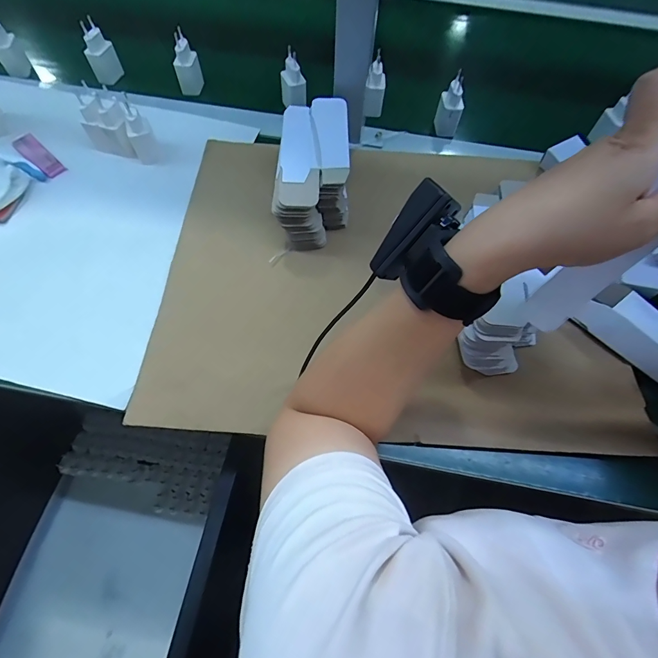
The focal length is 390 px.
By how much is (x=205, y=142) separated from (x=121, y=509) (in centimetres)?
65.5

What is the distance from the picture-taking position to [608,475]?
350mm

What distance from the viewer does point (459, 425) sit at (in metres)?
0.364

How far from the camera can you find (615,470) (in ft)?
1.150

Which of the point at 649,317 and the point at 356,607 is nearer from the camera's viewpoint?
the point at 356,607

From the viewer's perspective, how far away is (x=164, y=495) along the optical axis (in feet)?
2.273

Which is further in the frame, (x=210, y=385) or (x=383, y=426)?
(x=210, y=385)

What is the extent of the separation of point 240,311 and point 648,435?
16.19 inches

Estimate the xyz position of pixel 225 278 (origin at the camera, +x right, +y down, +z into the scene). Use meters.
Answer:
(-0.114, -0.055, 0.428)

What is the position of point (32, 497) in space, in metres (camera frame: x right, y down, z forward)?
(-0.522, 0.296, 0.688)

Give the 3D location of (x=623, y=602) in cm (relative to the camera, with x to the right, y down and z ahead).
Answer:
(13.4, 12.5, 17.8)

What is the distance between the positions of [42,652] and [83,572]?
0.113 m

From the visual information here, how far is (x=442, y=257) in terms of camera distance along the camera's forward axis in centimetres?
22.2

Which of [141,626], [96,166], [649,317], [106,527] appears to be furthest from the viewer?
[106,527]

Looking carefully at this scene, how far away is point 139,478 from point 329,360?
0.587 metres

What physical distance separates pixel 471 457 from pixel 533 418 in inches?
2.89

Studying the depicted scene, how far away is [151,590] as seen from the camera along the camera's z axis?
67.1 centimetres

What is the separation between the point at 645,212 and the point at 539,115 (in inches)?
28.00

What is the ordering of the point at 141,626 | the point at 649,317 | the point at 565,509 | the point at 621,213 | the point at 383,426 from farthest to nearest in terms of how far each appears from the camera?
the point at 141,626 → the point at 649,317 → the point at 565,509 → the point at 383,426 → the point at 621,213

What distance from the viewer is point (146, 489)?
0.698 metres

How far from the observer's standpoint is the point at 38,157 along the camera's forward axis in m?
0.508

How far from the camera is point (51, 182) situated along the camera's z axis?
1.645ft

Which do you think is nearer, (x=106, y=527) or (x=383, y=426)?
(x=383, y=426)
